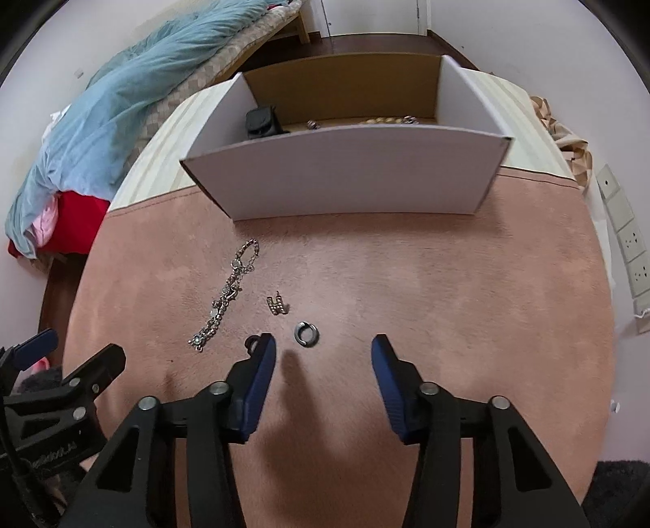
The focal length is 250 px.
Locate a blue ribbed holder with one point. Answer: blue ribbed holder not found
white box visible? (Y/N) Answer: Y
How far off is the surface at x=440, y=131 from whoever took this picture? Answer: 9.1 cm
